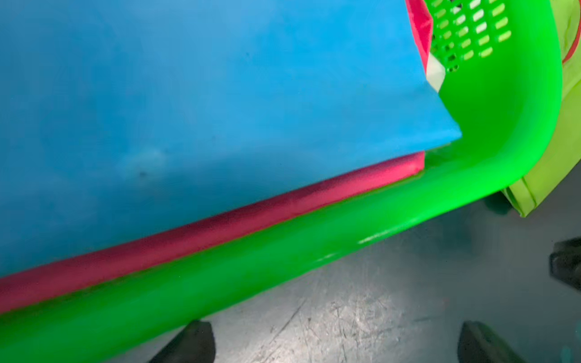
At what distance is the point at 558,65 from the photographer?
0.439ft

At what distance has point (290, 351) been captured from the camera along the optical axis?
0.200 meters

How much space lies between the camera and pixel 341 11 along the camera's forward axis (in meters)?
0.124

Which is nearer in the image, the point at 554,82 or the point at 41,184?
the point at 41,184

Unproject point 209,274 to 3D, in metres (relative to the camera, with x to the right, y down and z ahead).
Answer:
(-0.024, 0.026, 0.098)

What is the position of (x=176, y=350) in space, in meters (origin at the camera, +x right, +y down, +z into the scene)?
(-0.029, 0.041, 0.086)

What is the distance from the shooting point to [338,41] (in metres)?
0.122

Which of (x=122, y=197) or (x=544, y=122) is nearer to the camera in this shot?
(x=122, y=197)

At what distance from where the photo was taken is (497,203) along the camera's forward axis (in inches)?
9.23

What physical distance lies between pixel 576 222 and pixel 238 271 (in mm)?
325

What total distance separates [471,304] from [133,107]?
0.256 metres

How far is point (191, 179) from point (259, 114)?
31mm

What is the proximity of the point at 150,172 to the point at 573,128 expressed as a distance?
13.55 inches

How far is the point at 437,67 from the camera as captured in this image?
0.170m

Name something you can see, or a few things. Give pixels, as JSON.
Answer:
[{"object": "green basket", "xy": [237, 248]}]

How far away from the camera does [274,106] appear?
0.373ft

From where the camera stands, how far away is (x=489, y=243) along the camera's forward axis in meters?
0.231

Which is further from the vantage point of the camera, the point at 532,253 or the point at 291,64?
the point at 532,253
